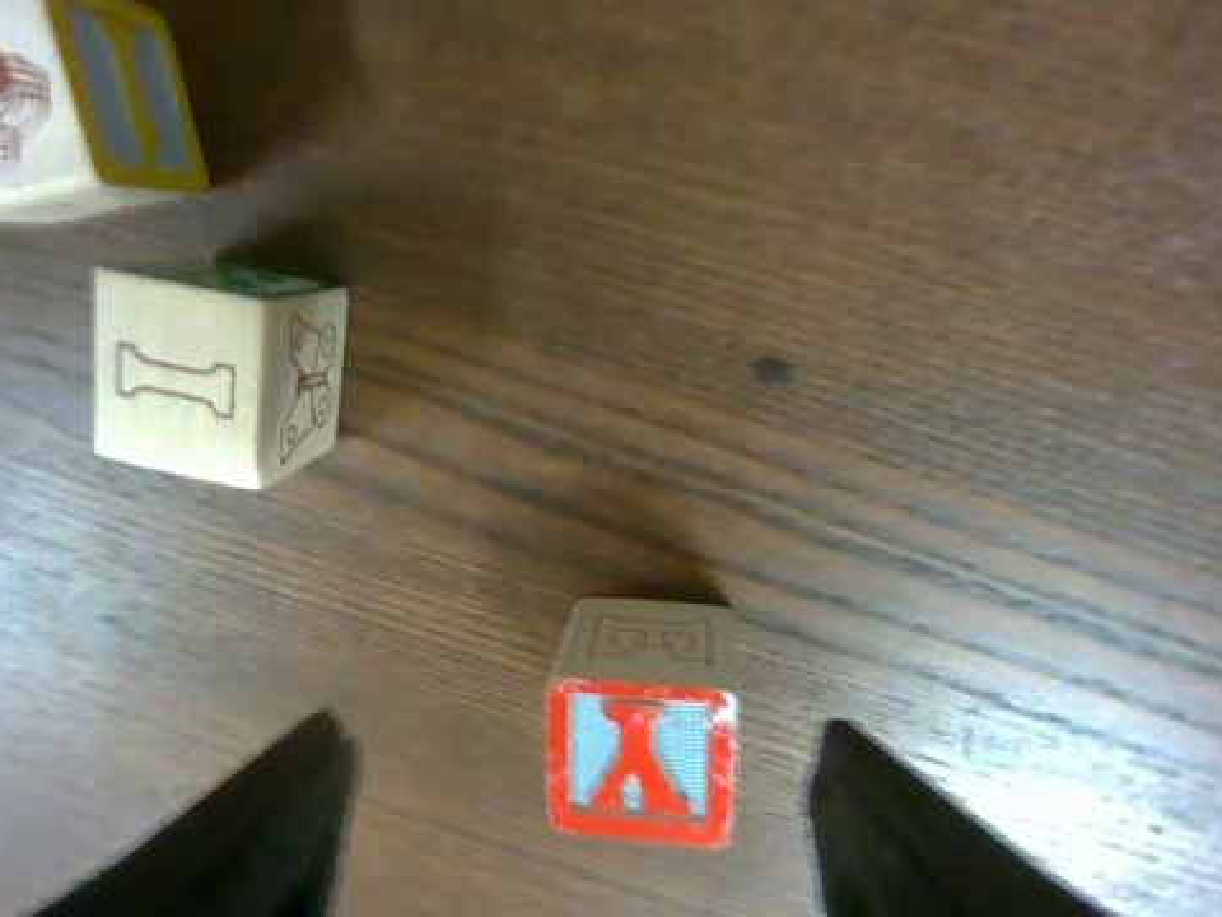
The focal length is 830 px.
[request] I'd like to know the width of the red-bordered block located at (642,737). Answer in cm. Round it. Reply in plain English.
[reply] The red-bordered block located at (642,737) has a width of 3 centimeters.
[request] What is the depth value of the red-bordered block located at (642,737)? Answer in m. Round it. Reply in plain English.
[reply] The distance between the lens and the red-bordered block located at (642,737) is 0.13 meters.
